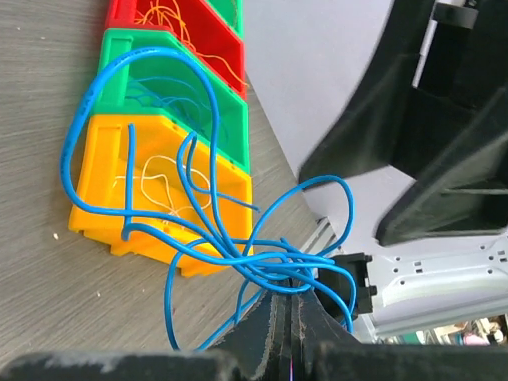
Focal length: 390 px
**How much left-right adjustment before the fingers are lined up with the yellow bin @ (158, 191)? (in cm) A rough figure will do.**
About 15 centimeters to the left, I think.

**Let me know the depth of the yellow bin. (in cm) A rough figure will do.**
Around 45 centimeters.

